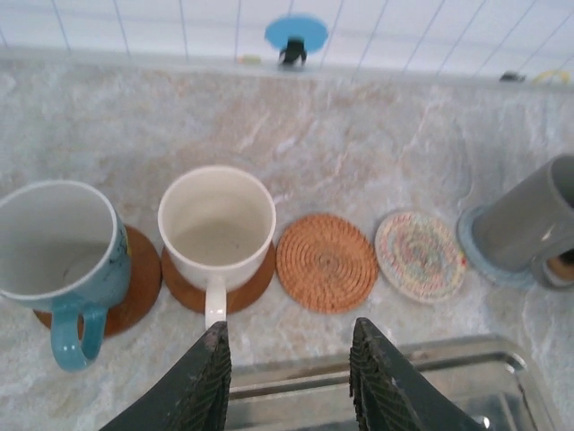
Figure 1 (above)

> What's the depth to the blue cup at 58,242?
About 27.4 cm from the camera.
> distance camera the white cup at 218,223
The camera is 31.7 cm from the white cup at 218,223.
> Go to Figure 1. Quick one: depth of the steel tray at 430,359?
Estimated at 33.1 cm.
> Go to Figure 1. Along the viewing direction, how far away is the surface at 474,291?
Looks like 37.9 cm.
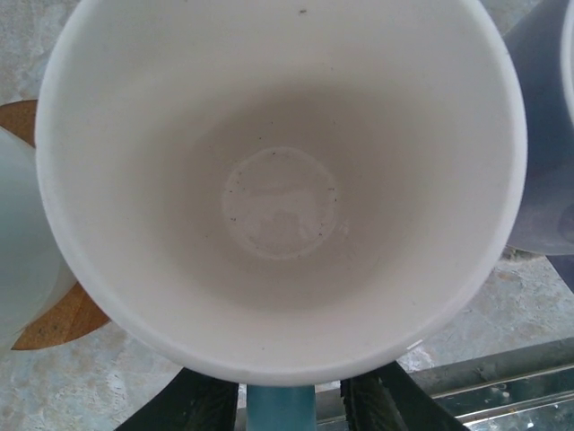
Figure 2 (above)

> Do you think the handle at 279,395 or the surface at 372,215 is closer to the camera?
It's the handle at 279,395.
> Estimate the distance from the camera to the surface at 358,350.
Around 5.6 cm.
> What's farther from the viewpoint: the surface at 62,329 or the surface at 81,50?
I'd go with the surface at 62,329.
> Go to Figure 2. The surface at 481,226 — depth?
Looks like 6.2 cm.
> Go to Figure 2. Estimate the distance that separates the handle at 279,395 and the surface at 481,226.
Roughly 5.4 cm.
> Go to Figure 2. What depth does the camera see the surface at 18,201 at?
The surface at 18,201 sits about 9.3 cm away.
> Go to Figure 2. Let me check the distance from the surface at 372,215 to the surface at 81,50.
Looks like 8.7 cm.
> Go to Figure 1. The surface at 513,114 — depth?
53.2 cm or so.
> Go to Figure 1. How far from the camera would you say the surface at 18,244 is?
24.0 cm.
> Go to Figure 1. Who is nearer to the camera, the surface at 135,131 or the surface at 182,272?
It looks like the surface at 182,272 is nearer.
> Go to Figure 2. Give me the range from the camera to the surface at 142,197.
8.6 cm or so.
